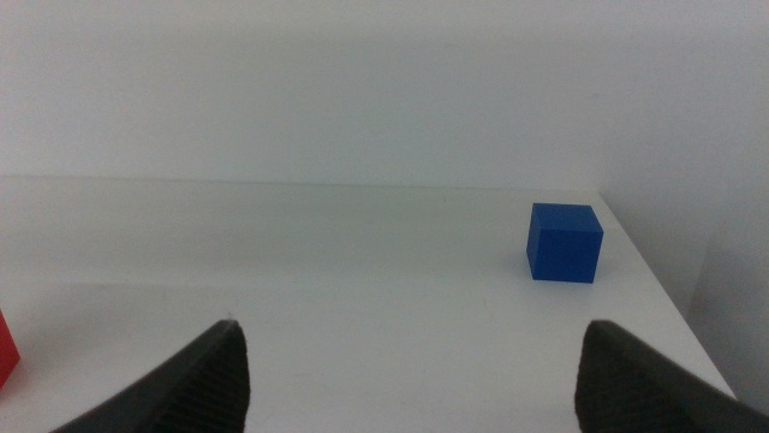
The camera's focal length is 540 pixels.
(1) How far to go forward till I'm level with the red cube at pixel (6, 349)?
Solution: 20.2 centimetres.
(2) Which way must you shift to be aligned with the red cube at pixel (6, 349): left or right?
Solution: Left.
